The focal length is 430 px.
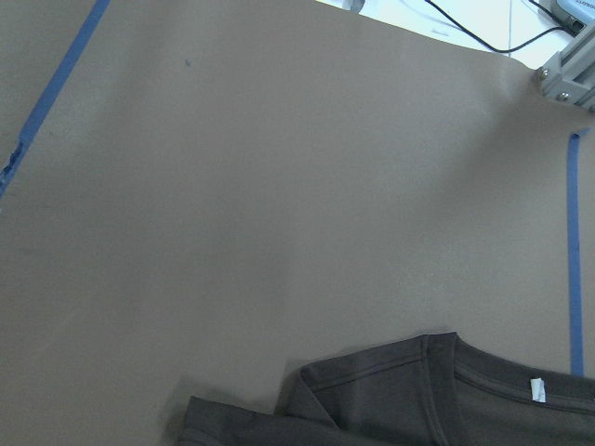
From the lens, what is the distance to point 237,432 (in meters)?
0.241

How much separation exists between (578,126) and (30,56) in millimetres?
442

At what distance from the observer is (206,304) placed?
0.266m

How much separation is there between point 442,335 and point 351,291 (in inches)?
2.57

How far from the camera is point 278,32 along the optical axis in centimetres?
35.3

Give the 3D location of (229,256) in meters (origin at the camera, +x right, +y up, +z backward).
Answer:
(-0.044, -0.020, -0.279)

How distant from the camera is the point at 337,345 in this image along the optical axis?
0.271 metres

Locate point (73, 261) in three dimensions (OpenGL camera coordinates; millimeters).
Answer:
(-135, -22, -261)

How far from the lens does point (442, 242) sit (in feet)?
1.018

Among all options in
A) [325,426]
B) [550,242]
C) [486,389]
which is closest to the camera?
[325,426]

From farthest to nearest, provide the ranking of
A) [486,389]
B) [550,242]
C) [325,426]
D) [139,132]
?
[550,242]
[139,132]
[486,389]
[325,426]

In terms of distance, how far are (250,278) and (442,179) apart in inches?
6.49

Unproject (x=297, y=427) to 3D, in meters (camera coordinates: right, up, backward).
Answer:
(0.000, -0.116, -0.247)

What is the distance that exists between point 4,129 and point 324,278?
9.17 inches

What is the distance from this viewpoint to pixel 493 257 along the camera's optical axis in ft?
1.027

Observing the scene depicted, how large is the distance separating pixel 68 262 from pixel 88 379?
0.070 m

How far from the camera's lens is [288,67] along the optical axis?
13.49 inches

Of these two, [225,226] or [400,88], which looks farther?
[400,88]

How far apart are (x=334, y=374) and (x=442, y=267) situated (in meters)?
0.108

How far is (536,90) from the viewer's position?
14.99 inches

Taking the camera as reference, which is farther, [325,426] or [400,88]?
[400,88]

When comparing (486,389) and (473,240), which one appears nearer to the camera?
(486,389)

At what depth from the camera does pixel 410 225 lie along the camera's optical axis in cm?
31.1
